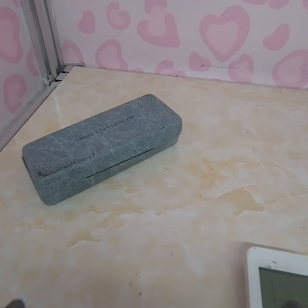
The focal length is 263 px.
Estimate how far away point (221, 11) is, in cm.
38.7
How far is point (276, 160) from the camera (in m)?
0.29
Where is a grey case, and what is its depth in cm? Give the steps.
Position in the image: (103, 148)
Edges: (30, 178), (177, 114)
Span in pixels = √((177 − 30)² + (178 − 114)²) = 160 px
Actual span ≈ 15.9 cm
Depth = focal length × actual span ÷ span in pixels = 263 × 15.9 ÷ 160 = 26.1 cm
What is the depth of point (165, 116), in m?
0.29
